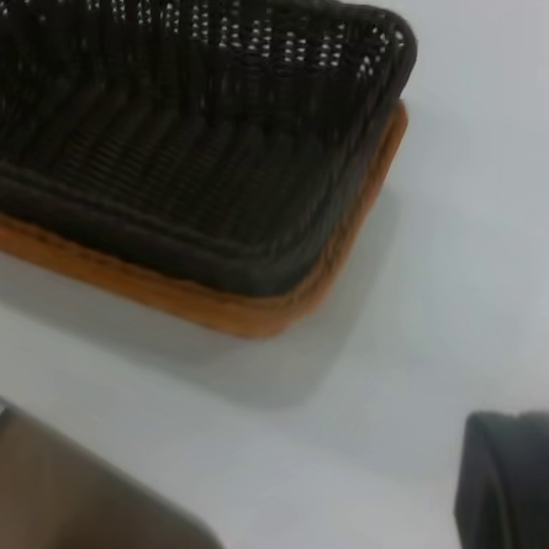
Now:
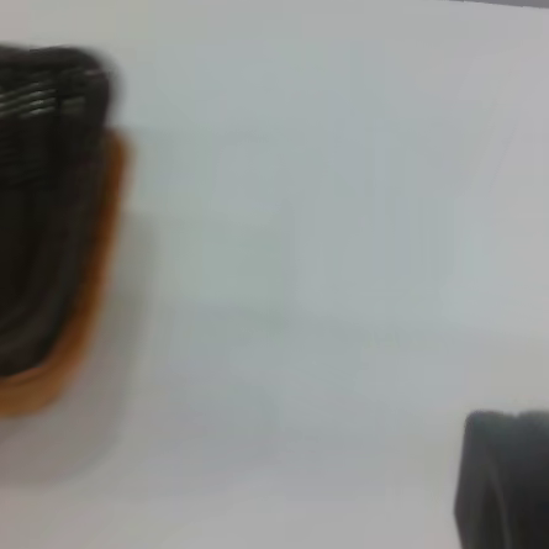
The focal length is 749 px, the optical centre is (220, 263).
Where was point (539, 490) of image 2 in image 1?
on the gripper
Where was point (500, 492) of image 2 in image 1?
on the gripper
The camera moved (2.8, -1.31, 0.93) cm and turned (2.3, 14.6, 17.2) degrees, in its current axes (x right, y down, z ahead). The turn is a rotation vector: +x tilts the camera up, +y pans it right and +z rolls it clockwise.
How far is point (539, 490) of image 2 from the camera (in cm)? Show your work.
In image 1: it moves with the camera, so can't triangulate
Depth by eye ≈ 9.6 cm
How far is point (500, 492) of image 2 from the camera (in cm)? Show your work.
In image 1: it moves with the camera, so can't triangulate
Depth by eye ≈ 10.2 cm
